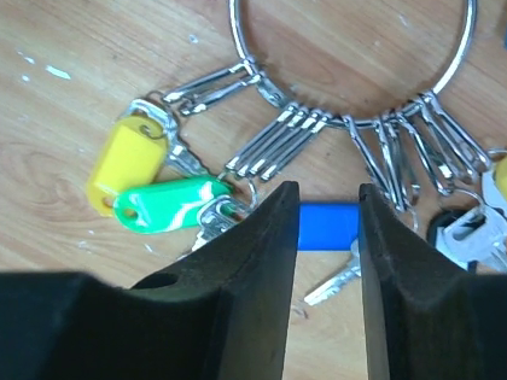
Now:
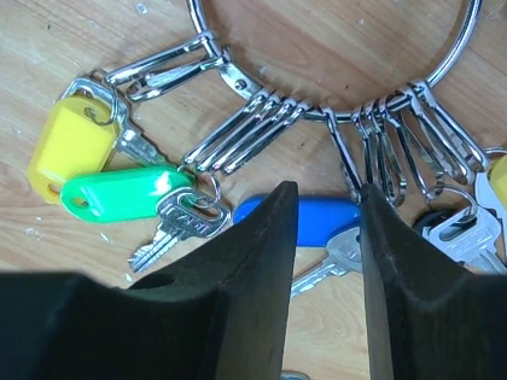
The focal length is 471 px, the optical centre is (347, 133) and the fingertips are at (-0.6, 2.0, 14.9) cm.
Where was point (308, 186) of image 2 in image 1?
[332, 192]
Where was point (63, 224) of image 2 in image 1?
[112, 237]
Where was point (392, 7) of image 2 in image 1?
[402, 30]
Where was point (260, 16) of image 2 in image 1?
[291, 42]
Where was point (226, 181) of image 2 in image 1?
[261, 189]
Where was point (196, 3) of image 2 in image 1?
[239, 31]
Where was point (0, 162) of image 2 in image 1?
[62, 179]
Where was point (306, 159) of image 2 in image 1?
[331, 168]
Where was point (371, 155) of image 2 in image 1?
[387, 160]
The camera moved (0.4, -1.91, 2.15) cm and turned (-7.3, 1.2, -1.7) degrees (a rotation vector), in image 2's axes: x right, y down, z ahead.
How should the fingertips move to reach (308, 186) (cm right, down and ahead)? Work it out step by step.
In image 1: (332, 192)
Lens distortion: small
Without the rotation = (332, 192) rotated by (7.3, -1.2, 1.7) degrees = (321, 131)
Parallax in y = 131 − 186 = -55 px
Pixels from centre = 131 − 133 = -2 px
Depth = (focal length × move down − pixels from centre × move ahead) ÷ parallax = (471 × (-1.91) − (-2) × 2.15) ÷ (-55) = (-899.61 − (-4.3)) ÷ (-55) = -895.31 ÷ (-55) = 16.3 cm
Right of the camera = (x − centre x) × depth ÷ focal length = (308 − 347) × 16.3 ÷ 471 = -1.3 cm
Down from the camera = (y − centre y) × depth ÷ focal length = (186 − 133) × 16.3 ÷ 471 = 1.8 cm
Offset = (right, down, depth) − fingertips = (-1.3, 1.8, 16.3) − (-0.6, 2.0, 14.9) = (-0.7, -0.2, 1.4) cm
Would closing now pinch that exact spot? maybe
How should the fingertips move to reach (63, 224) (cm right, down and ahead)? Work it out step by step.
In image 1: (112, 237)
Lens distortion: small
Without the rotation = (112, 237) rotated by (7.3, -1.2, 1.7) degrees = (102, 169)
Parallax in y = 169 − 224 = -55 px
Pixels from centre = 169 − 133 = 36 px
Depth = (focal length × move down − pixels from centre × move ahead) ÷ parallax = (471 × (-1.91) − 36 × 2.15) ÷ (-55) = (-899.61 − 77.4) ÷ (-55) = -977.01 ÷ (-55) = 17.8 cm
Right of the camera ≈ -10.9 cm
Down from the camera ≈ 3.5 cm
Offset = (right, down, depth) − fingertips = (-10.9, 3.5, 17.8) − (-0.6, 2.0, 14.9) = (-10.3, 1.5, 2.9) cm
Would closing now pinch that exact spot? no
